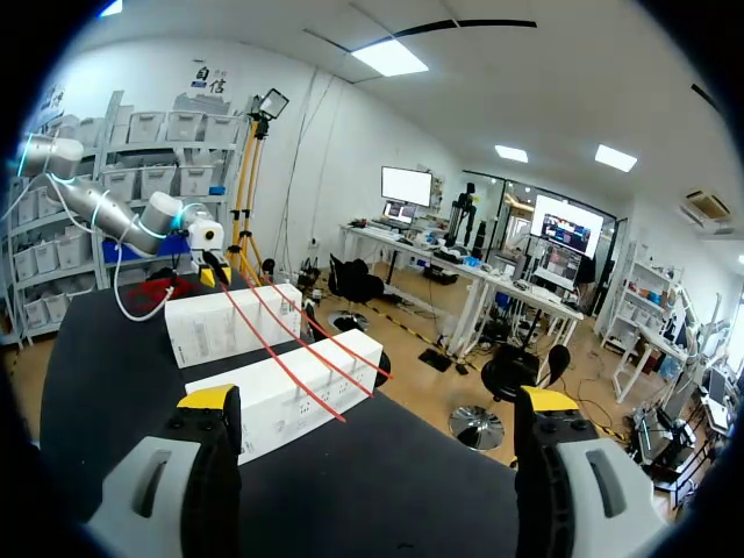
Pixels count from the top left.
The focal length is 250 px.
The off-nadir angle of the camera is 70°.
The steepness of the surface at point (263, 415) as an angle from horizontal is 88°.
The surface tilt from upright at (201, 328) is 1°.
